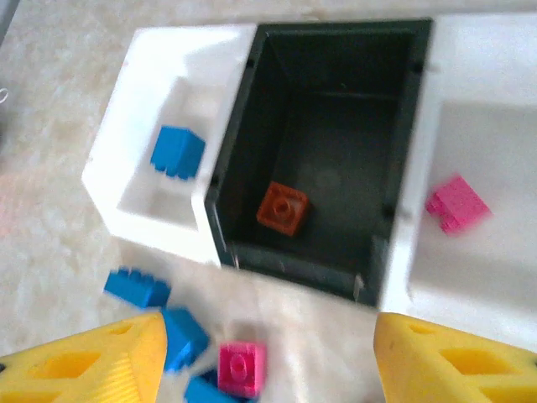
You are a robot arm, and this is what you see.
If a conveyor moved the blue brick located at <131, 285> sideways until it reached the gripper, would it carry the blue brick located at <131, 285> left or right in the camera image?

Right

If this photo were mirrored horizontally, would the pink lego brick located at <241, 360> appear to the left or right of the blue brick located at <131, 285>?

Left

